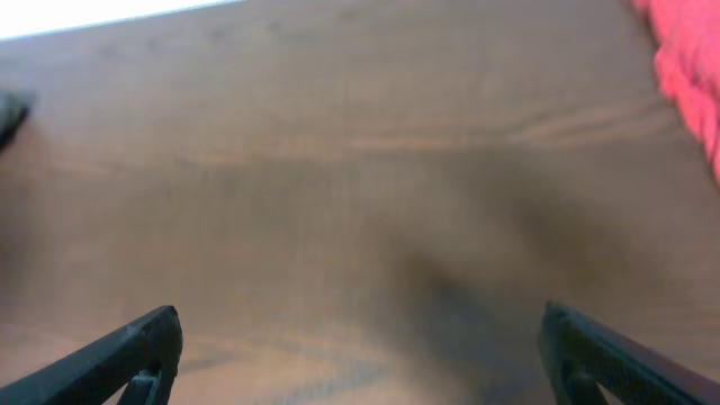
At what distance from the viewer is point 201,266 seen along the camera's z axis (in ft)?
0.990

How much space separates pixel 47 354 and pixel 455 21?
502 mm

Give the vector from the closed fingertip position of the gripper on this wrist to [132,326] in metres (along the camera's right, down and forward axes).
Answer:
(-0.049, -0.007, -0.015)

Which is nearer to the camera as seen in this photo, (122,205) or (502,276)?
(502,276)

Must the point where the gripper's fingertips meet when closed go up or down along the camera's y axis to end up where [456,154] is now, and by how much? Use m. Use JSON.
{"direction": "up", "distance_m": 0.074}

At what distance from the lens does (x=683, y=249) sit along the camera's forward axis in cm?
23.4

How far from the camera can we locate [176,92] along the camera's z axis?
0.455 metres

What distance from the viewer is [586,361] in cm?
7.5

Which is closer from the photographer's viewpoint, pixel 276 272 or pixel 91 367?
pixel 91 367

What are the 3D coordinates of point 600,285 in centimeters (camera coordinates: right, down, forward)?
(15.6, 5.4, 23.2)

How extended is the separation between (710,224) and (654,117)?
100 mm

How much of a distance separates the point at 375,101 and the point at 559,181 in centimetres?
18.6

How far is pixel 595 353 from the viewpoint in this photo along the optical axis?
73mm

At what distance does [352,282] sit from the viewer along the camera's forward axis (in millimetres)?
267

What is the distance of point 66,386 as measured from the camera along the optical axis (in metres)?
0.061

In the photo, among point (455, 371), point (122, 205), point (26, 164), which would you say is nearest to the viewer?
point (455, 371)

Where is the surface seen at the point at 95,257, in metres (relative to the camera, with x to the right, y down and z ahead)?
(-0.240, 0.051, 0.331)

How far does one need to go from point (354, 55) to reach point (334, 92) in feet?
0.210

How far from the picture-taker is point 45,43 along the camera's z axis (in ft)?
2.048

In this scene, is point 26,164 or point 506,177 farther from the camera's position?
point 26,164

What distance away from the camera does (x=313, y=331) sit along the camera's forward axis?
253 mm

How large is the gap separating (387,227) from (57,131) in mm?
457

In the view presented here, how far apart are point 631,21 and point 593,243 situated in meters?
0.261

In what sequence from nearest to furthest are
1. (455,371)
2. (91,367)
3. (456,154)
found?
(91,367)
(455,371)
(456,154)

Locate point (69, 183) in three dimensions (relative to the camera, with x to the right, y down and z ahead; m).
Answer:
(-0.317, -0.019, 0.398)

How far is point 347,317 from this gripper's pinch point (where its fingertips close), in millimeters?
166

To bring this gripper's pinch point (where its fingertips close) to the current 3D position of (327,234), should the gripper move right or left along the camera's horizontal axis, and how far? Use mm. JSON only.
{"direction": "left", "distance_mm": 23}
